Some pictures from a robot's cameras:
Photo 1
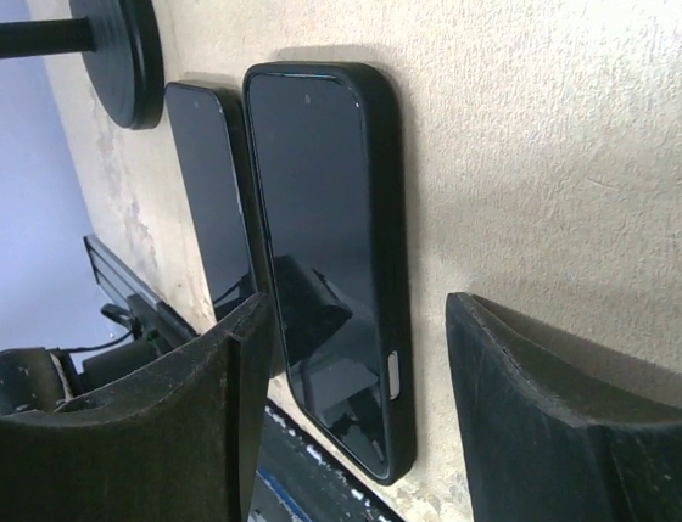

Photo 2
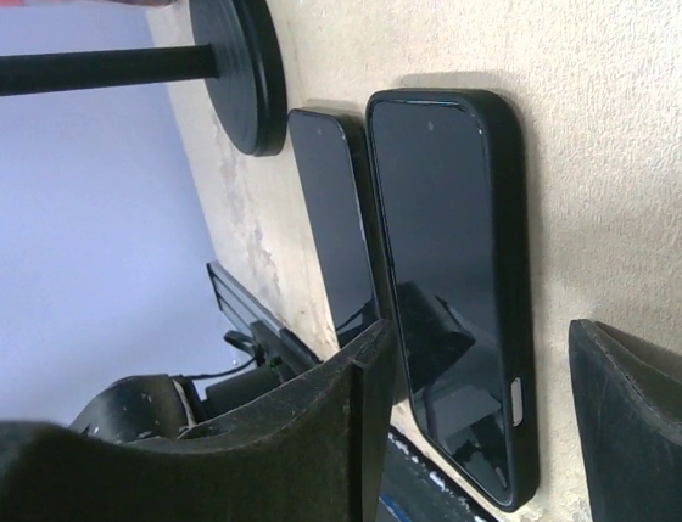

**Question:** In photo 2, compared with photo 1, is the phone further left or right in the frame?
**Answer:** Right.

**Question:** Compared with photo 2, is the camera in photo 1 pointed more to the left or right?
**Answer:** Right.

